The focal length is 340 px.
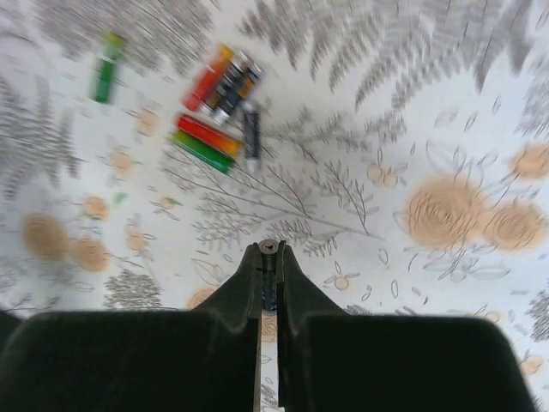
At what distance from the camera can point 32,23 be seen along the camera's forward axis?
0.714 ft

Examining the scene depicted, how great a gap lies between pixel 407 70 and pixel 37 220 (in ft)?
0.922

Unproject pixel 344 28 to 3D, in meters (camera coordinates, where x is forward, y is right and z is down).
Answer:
(0.187, 0.039, -0.101)

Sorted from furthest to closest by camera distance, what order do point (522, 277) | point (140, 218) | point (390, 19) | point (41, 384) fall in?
point (140, 218) → point (522, 277) → point (390, 19) → point (41, 384)

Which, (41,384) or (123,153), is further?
(123,153)

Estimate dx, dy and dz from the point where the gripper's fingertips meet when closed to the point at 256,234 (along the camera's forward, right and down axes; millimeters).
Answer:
(80, -11, -2)

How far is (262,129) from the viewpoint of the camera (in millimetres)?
209

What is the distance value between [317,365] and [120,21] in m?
0.240

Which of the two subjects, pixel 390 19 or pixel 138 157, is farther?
pixel 138 157

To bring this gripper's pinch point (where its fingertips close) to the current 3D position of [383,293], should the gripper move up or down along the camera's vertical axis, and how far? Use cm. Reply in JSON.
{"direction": "down", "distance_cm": 3.7}

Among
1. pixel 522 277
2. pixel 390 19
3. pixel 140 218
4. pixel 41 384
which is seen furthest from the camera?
pixel 140 218

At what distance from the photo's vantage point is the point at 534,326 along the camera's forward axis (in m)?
0.212

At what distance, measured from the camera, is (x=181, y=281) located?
0.819 feet

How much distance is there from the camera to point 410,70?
0.612 ft

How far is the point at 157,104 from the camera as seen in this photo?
0.712 feet

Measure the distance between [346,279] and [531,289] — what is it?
0.112 meters

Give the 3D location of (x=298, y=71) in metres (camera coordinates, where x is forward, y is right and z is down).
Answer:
(0.197, 0.014, -0.081)

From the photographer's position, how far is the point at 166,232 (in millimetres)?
241

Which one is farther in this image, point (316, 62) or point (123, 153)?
point (123, 153)

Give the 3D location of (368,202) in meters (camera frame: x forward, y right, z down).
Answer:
(0.210, 0.058, -0.004)

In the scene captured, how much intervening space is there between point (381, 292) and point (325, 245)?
0.049 m

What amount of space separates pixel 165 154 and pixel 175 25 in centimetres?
7.9

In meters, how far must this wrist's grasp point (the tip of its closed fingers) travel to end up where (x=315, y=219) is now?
0.076

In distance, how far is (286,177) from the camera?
0.215 m

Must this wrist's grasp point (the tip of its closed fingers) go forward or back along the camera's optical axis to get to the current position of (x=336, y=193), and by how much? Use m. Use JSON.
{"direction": "forward", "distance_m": 0.063}

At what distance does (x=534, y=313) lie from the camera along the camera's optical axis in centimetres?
21.0

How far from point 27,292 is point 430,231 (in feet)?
1.038
